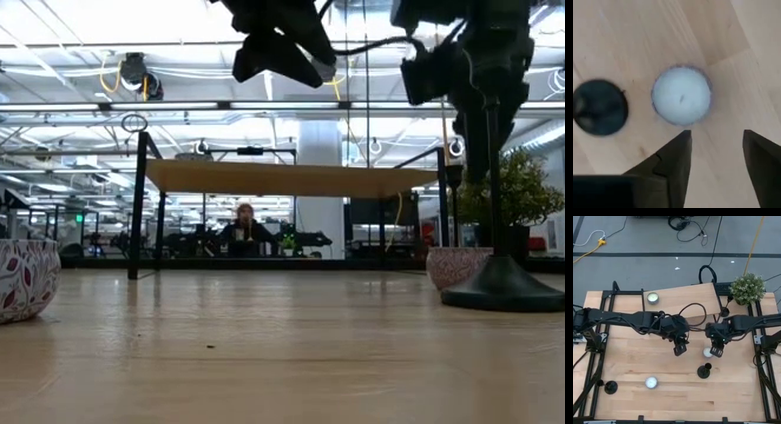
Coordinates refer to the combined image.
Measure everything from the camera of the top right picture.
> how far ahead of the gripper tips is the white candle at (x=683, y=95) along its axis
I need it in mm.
Around 76 mm forward.
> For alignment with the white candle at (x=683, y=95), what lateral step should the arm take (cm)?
Roughly 2.5 cm to the left for the white candle at (x=683, y=95).
